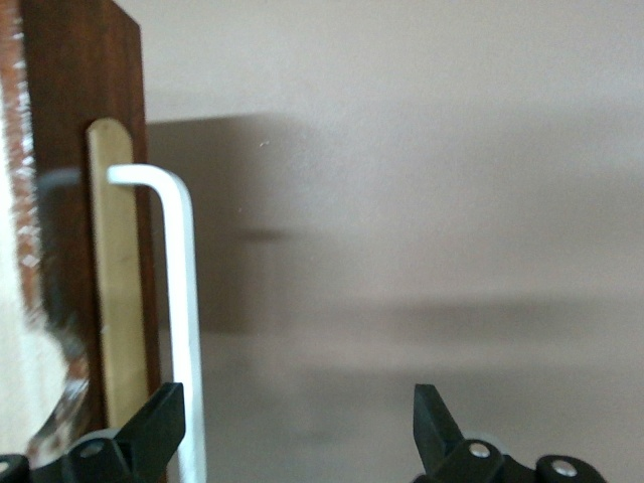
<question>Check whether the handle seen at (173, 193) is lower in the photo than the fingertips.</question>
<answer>No.</answer>
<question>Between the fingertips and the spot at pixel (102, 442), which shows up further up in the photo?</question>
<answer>In the photo, the fingertips appear further up.</answer>
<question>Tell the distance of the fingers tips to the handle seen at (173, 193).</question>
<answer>The handle seen at (173, 193) is located 9.8 centimetres from the end effector's fingertips.</answer>
